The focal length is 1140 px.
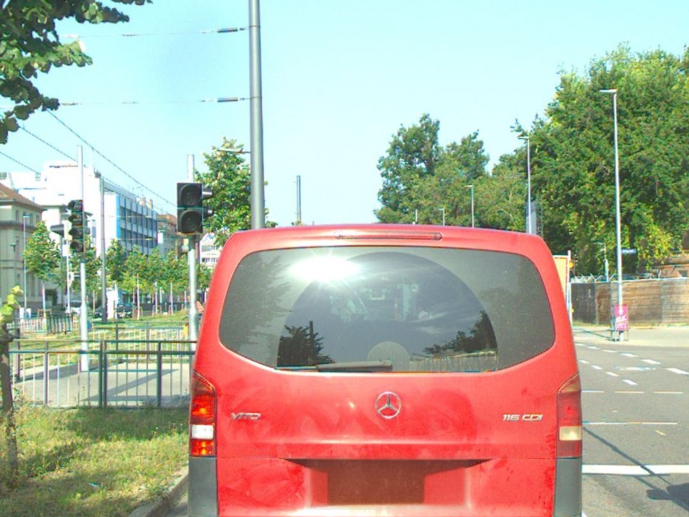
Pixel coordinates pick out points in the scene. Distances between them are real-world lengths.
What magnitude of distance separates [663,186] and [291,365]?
69623 millimetres

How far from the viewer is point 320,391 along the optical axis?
4.94 m

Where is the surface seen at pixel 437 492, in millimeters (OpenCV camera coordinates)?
(417, 994, 5051)

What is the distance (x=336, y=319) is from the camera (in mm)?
4976

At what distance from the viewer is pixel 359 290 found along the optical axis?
4.98m

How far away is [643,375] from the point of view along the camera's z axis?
23.4 meters

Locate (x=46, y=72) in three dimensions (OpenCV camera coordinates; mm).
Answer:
(-2140, -1270, 8373)

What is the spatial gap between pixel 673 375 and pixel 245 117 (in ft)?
35.0

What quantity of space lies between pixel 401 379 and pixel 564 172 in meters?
69.9

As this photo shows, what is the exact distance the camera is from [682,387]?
20.6m

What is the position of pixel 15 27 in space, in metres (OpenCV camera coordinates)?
(-2.34, -1.56, 8.30)

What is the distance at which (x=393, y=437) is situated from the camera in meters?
4.94

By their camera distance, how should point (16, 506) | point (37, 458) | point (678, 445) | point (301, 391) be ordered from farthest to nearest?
point (678, 445), point (37, 458), point (16, 506), point (301, 391)

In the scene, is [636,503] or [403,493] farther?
[636,503]

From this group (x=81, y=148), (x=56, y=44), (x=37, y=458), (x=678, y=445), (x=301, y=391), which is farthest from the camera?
(x=81, y=148)

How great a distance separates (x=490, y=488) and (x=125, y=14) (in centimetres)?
549

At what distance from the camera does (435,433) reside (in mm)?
4925

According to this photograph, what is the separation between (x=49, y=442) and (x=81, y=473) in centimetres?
238

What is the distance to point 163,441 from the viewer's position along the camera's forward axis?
11.5 metres

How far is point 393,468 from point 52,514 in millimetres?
3467

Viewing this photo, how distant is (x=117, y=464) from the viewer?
32.9 feet

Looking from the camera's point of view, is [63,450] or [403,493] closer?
[403,493]

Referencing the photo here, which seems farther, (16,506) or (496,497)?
(16,506)
